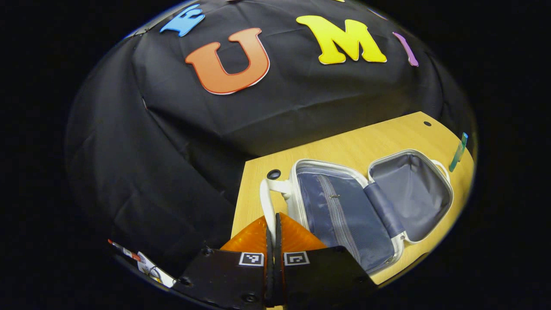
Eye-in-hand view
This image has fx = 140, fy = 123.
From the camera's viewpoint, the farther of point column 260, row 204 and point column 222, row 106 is point column 222, row 106.
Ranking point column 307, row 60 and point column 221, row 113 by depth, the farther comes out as point column 221, row 113.
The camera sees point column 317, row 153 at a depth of 48.3 centimeters.
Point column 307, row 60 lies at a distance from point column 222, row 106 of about 34.7 centimeters.
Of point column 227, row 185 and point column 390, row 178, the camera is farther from point column 227, row 185.
